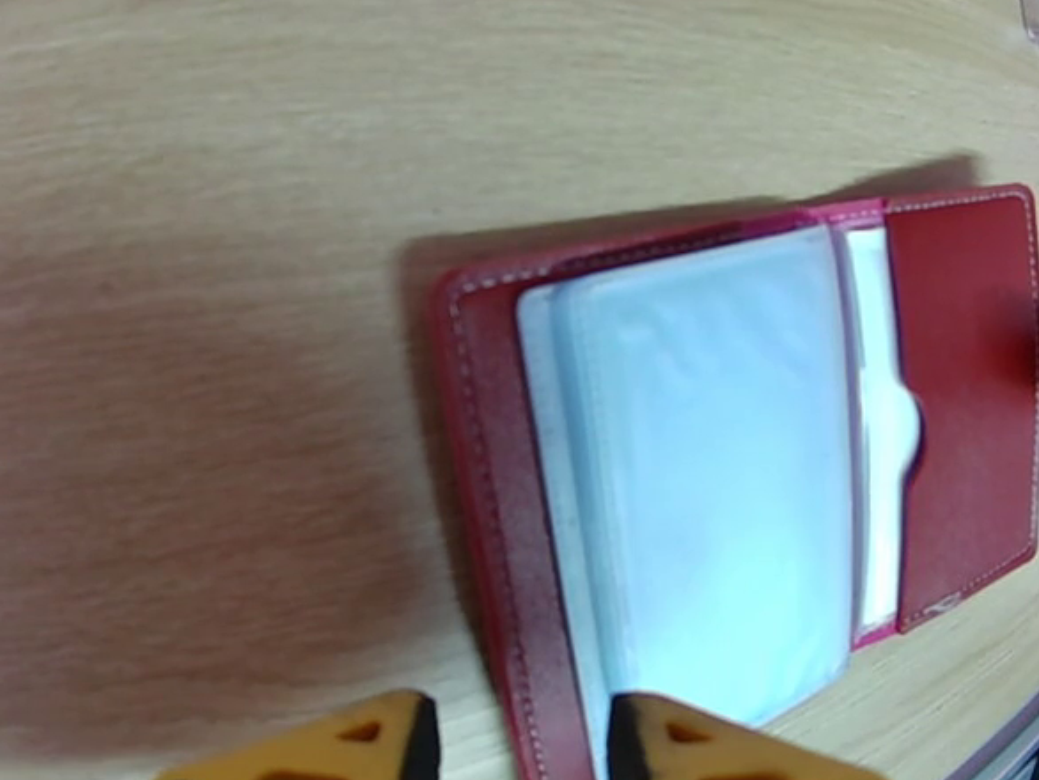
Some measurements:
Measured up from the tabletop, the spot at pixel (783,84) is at 0.0 in.
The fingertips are 1.1 in off the tabletop.
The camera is 4.1 in above the tabletop.
